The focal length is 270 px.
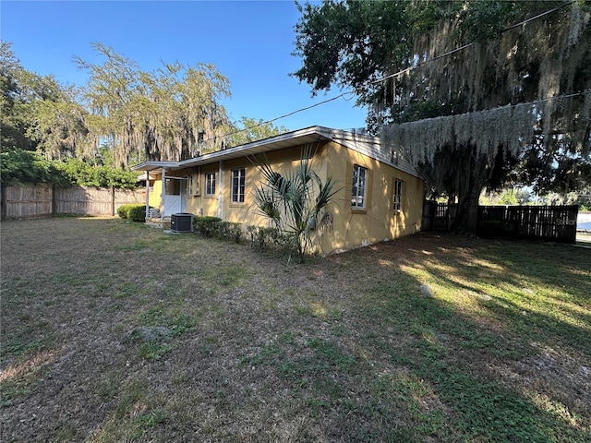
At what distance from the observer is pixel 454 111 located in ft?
28.0

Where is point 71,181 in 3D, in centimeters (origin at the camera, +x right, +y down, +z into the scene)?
(-1229, -220, 1466)

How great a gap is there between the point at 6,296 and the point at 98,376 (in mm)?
2589

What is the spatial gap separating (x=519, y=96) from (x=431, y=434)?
9551 mm

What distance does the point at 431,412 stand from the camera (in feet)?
6.20

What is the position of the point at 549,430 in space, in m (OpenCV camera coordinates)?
(1.68, 1.38, 1.76)

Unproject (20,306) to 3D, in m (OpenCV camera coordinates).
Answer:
(-3.34, 1.04, 3.25)

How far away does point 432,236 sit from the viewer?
34.9ft

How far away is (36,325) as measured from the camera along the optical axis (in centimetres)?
285

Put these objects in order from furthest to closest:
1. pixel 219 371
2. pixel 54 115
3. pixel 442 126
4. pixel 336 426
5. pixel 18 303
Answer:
pixel 54 115 > pixel 442 126 > pixel 18 303 > pixel 219 371 > pixel 336 426

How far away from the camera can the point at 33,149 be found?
2098cm

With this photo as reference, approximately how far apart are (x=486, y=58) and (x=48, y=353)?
32.8ft

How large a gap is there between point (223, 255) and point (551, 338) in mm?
5546

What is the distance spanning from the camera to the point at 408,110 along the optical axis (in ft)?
29.7

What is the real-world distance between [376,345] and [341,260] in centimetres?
341

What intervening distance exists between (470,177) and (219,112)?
645 inches

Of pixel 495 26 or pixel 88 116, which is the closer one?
pixel 495 26

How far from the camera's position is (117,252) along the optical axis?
6004 mm

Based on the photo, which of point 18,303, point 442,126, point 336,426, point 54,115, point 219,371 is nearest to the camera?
point 336,426

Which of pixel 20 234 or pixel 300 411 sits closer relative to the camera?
pixel 300 411

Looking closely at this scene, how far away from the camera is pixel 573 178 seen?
11.0 meters

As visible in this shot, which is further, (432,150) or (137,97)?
(137,97)

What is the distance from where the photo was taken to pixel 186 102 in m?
18.5
